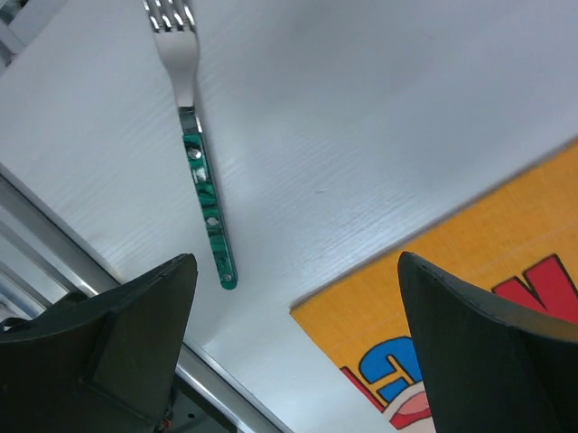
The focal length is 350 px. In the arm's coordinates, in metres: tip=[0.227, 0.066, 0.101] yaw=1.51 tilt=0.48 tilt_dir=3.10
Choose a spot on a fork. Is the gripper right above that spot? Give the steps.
Fork: at (172, 18)
Going straight down, the gripper lands at: (298, 194)
Offset right in the picture ~ -0.069 m
Offset up in the picture ~ 0.103 m
Picture right, in the arm's axes = (cos(yaw), sin(yaw)) = (cos(1.51), sin(1.51)) = (0.061, 0.998)
Picture up, in the arm's axes = (-sin(yaw), cos(yaw)) = (-0.998, 0.061)
Move = offset right * picture right + offset up * picture up = -0.069 * (0.061, 0.998) + 0.103 * (-0.998, 0.061) = (-0.107, -0.063) m
Goal = tip + move = (0.227, 0.066) + (-0.107, -0.063) = (0.120, 0.003) m
Length of the move = sqrt((-0.107)**2 + (-0.063)**2) = 0.124 m
Lined up (within 0.02 m)? 0.124 >= 0.02, so no
